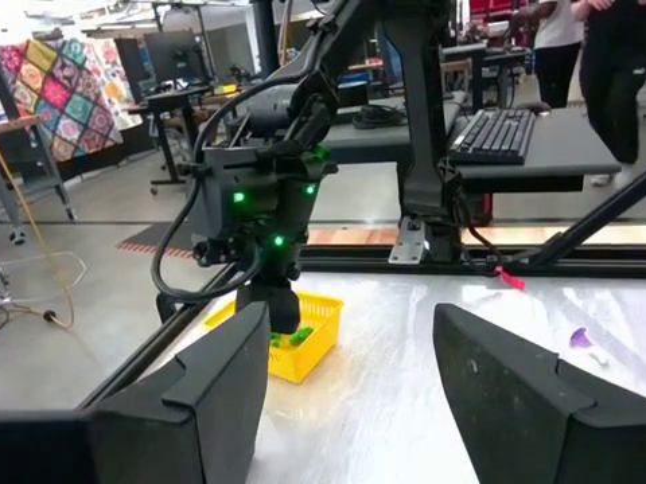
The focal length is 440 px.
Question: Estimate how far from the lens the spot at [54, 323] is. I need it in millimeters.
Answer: 2454

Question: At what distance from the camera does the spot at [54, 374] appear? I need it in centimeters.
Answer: 202.3

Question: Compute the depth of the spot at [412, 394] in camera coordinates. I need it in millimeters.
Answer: 464

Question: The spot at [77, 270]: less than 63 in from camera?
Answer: No.

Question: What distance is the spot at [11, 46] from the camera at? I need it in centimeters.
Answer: 480.1

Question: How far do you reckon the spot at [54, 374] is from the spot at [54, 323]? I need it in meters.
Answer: 0.533

